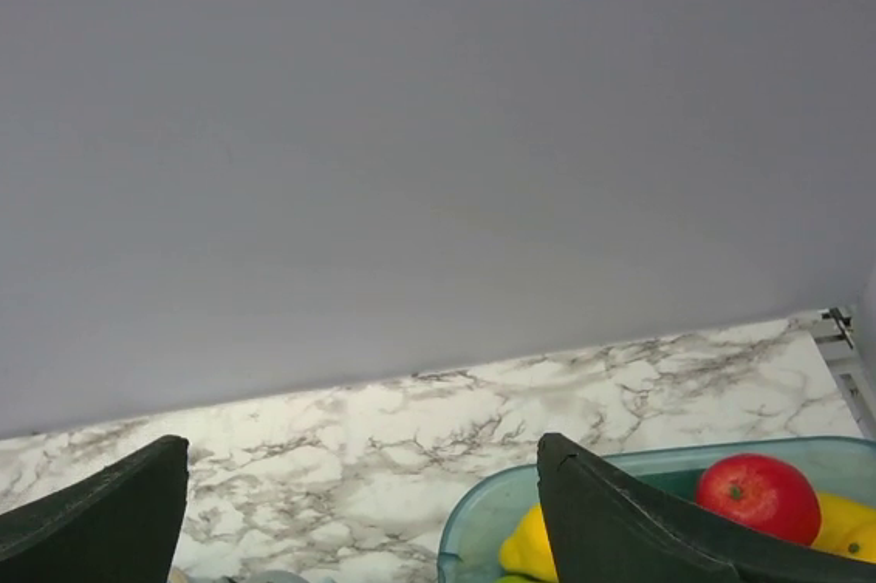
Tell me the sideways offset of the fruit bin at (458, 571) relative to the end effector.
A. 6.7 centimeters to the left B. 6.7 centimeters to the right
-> B
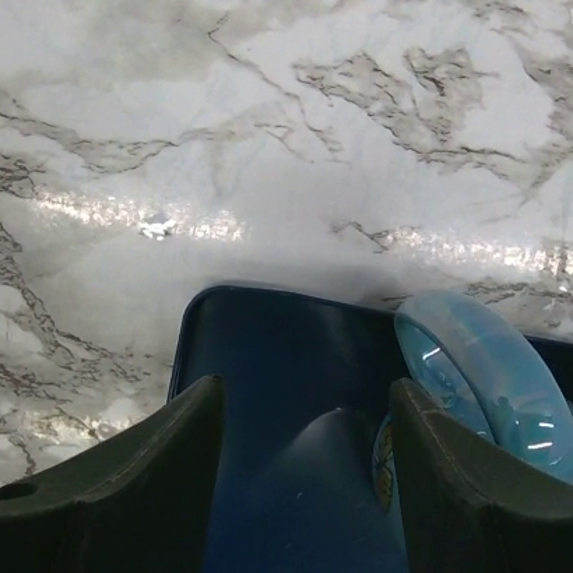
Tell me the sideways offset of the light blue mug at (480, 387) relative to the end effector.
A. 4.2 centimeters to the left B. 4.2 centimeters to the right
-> B
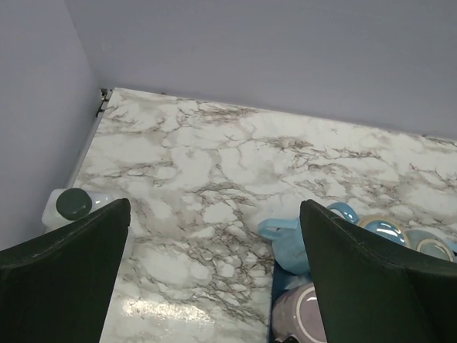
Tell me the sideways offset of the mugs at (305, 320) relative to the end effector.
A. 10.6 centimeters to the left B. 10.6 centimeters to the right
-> B
